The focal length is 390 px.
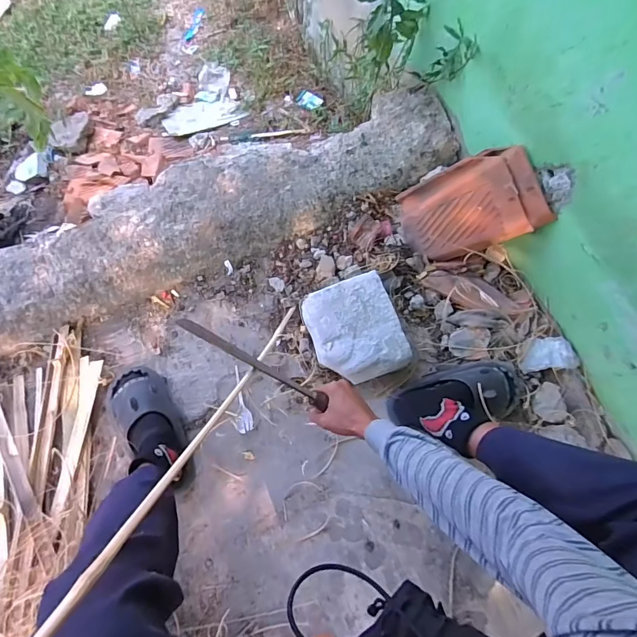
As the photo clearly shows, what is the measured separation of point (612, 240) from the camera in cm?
75.3

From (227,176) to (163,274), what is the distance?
12.36 inches

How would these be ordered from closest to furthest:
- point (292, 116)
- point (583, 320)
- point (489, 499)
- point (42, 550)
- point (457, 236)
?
point (489, 499) < point (42, 550) < point (583, 320) < point (457, 236) < point (292, 116)

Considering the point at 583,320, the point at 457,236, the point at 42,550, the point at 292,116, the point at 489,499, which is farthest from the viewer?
the point at 292,116

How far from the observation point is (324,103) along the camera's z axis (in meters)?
1.595

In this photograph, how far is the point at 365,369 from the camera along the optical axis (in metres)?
0.894

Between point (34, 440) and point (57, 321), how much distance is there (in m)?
0.272

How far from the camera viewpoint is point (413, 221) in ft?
3.433

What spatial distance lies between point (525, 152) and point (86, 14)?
250.0 centimetres

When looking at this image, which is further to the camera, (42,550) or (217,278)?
(217,278)

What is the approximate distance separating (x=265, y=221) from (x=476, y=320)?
1.899 ft

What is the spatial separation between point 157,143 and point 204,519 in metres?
1.474

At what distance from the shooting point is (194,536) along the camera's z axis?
2.771ft

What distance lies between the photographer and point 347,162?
106.2 centimetres

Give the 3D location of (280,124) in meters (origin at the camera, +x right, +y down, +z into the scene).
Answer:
(-0.162, -0.830, 1.612)

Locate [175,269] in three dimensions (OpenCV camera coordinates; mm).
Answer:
(-370, -130, 989)

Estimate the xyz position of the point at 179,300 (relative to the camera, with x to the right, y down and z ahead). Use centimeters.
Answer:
(-36.1, -5.1, 100.1)

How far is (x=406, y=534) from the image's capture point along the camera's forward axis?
0.864 meters

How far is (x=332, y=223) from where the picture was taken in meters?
1.068

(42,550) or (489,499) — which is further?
(42,550)

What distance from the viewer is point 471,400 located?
0.867 m

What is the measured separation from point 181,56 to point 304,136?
1.006 meters
